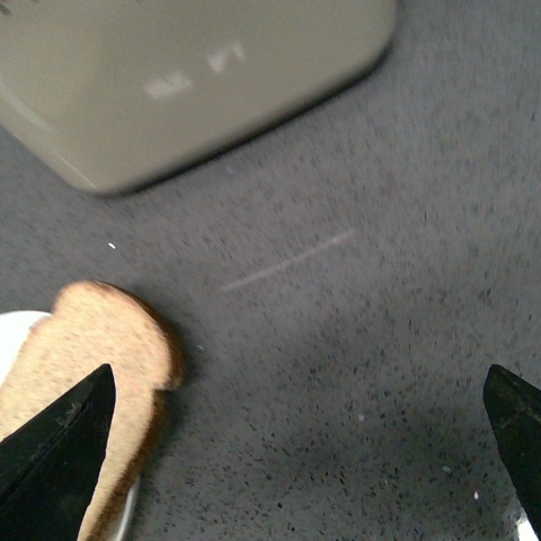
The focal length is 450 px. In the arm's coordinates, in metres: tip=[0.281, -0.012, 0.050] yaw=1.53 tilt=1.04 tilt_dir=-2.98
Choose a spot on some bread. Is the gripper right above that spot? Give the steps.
Bread: at (99, 326)
Going straight down, the gripper lands at: (360, 446)
Offset right in the image ≈ -0.127 m
Offset up in the image ≈ 0.060 m
Image right, in the arm's axes = (cos(yaw), sin(yaw)) = (cos(1.53), sin(1.53)) = (0.041, 0.999)
Image up, in the arm's axes = (-sin(yaw), cos(yaw)) = (-0.999, 0.041)
Move = offset right × image right + offset up × image up = -0.127 × (0.041, 0.999) + 0.060 × (-0.999, 0.041) = (-0.065, -0.124) m
Goal = tip + move = (0.281, -0.012) + (-0.065, -0.124) = (0.216, -0.136) m
Length of the move = √((-0.065)² + (-0.124)²) = 0.140 m
Lined up (within 0.02 m)? 0.140 ≥ 0.02, so no
